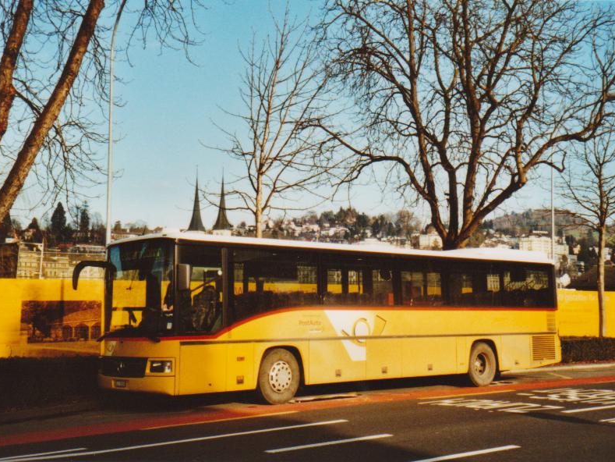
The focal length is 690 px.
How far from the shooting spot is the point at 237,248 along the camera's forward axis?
12862mm

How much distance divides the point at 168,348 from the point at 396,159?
39.2ft

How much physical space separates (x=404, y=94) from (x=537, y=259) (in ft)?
21.9

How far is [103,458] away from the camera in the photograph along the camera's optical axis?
7.95m

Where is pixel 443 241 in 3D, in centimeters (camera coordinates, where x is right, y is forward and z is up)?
(420, 2146, -33)

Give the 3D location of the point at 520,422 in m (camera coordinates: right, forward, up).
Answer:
(3.27, 10.61, -2.94)

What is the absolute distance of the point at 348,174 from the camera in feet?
71.4

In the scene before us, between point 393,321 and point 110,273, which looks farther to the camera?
point 393,321

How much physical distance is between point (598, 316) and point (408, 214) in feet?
40.7

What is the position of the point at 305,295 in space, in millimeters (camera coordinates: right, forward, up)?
(-31, 13791, -1277)

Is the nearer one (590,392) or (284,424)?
(284,424)

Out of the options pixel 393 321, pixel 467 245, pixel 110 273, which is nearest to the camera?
pixel 110 273

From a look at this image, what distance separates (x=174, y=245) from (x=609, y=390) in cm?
1018

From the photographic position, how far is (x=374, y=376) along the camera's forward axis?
1487 centimetres

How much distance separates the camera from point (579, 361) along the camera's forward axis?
2492 centimetres

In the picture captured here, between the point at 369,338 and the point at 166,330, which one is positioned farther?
the point at 369,338

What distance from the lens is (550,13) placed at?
65.0 feet

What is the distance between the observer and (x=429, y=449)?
27.7 feet

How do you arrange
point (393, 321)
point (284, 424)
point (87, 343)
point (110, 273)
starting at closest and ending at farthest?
point (284, 424) → point (110, 273) → point (393, 321) → point (87, 343)

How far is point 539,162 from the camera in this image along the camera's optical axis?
21.0 metres

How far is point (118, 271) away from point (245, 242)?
2.38 metres

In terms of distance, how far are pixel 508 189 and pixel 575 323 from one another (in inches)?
513

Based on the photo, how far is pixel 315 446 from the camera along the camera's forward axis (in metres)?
8.60
